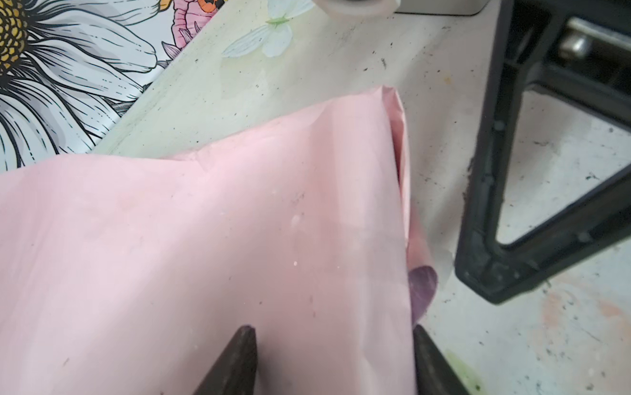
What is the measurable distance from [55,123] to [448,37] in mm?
404

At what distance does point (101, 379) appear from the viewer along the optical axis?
11.2 centimetres

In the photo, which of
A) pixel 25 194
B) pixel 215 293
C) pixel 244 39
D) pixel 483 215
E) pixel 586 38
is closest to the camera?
pixel 586 38

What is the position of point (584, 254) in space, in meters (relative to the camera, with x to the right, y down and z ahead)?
(0.069, 0.013, 0.081)

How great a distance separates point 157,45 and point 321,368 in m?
0.424

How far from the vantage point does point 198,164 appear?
0.141m

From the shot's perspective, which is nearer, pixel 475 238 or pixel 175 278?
pixel 475 238

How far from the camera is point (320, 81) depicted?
0.824 ft

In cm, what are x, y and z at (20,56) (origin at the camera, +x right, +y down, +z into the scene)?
(-28.5, -12.9, 31.7)

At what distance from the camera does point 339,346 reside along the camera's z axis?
8.4 cm

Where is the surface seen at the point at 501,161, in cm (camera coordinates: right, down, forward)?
(5.1, -1.0, 8.5)

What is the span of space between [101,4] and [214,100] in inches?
6.95

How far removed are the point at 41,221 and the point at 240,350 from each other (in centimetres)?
10.7

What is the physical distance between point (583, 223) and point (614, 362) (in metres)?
0.076

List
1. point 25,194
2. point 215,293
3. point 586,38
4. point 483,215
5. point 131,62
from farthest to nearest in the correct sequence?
1. point 131,62
2. point 25,194
3. point 215,293
4. point 483,215
5. point 586,38

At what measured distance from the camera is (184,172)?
0.460 feet

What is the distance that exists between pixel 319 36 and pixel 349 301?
24.9cm

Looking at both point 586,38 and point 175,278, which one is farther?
point 175,278

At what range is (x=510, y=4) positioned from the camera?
0.230 feet

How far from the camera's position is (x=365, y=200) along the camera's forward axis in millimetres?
94

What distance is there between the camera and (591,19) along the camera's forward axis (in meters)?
0.062

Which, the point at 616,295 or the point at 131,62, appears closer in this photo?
the point at 616,295

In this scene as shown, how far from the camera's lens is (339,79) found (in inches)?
9.54
